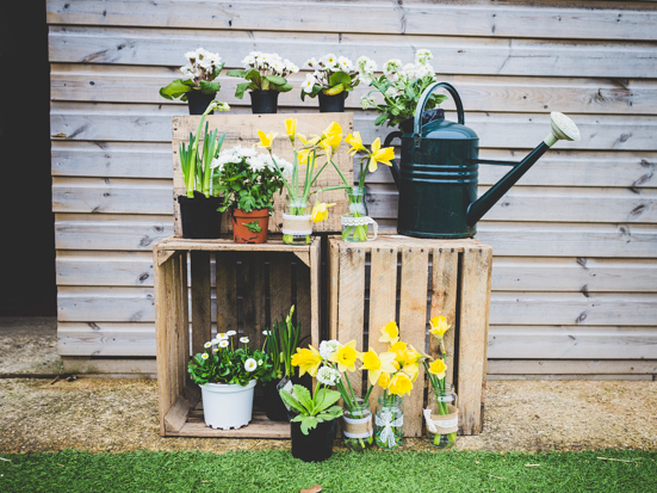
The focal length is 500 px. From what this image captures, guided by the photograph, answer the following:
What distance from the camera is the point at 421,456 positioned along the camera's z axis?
6.70 ft

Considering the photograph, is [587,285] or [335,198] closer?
[335,198]

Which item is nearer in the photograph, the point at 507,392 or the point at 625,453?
the point at 625,453

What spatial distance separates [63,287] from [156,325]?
1058mm

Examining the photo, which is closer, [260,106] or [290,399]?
[290,399]

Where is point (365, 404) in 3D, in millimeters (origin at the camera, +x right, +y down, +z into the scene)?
(155, 659, 2073)

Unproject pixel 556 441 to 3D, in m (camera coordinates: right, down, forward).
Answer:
(1.02, 0.87, 2.19)

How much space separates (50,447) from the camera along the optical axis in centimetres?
209

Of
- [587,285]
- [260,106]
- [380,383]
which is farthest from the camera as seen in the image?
[587,285]

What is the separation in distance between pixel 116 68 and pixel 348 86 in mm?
1296

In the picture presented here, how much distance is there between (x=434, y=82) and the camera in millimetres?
2293

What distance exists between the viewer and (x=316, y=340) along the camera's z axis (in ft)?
6.75

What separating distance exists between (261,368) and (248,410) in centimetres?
20

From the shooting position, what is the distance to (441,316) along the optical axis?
2.08 m

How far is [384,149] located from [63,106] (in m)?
1.83

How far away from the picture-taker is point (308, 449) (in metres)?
1.97

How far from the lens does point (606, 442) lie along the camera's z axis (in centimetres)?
218

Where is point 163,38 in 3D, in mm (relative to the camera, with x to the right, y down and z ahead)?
(-877, -1107, 2663)

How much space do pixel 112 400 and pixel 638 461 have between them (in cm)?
244

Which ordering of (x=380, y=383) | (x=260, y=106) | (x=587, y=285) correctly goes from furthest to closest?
(x=587, y=285) > (x=260, y=106) > (x=380, y=383)

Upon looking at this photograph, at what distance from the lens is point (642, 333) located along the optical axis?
9.45ft

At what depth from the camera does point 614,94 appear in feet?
8.99

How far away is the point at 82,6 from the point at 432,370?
8.33 ft
